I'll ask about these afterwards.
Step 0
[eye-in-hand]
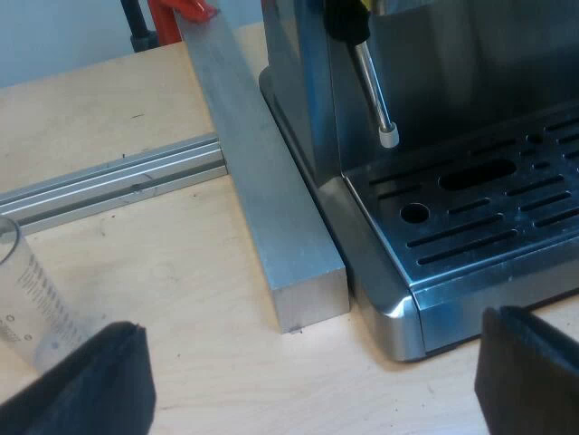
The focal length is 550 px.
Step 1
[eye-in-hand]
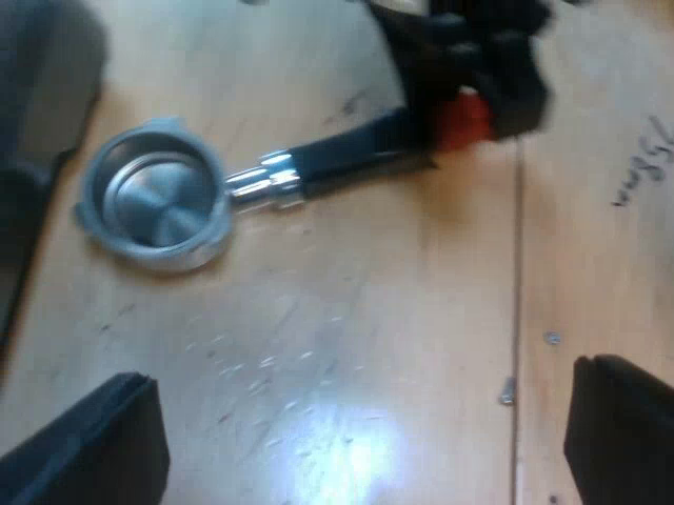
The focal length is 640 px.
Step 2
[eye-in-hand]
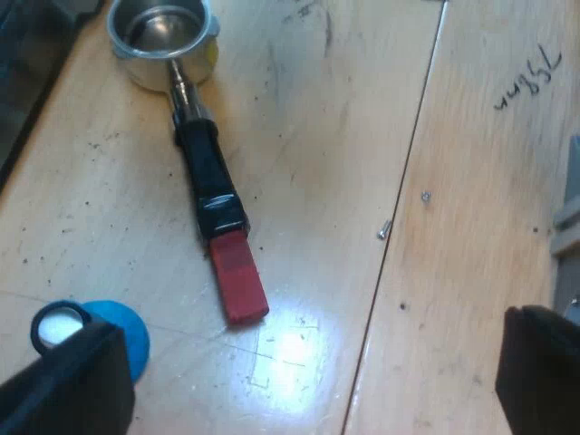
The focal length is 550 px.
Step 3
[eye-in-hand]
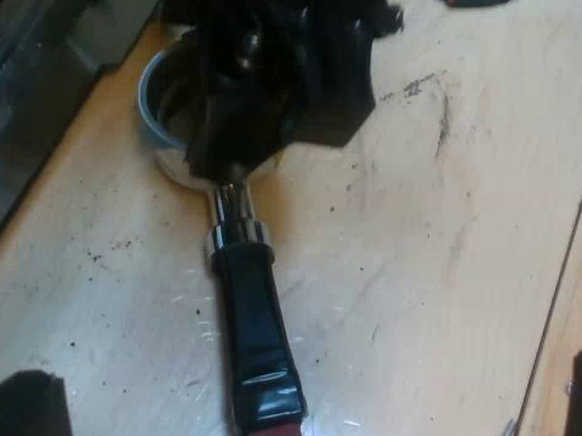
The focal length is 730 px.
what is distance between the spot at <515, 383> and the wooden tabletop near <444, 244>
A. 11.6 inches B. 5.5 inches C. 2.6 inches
C. 2.6 inches
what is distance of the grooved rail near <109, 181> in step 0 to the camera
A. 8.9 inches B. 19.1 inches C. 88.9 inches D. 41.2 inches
B. 19.1 inches
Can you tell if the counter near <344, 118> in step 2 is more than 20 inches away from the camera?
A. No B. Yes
A. No
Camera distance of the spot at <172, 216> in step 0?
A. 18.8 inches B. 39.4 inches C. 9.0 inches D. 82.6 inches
A. 18.8 inches
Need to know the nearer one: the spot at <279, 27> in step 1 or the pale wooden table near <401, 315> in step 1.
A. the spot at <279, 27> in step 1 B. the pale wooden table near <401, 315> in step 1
B. the pale wooden table near <401, 315> in step 1
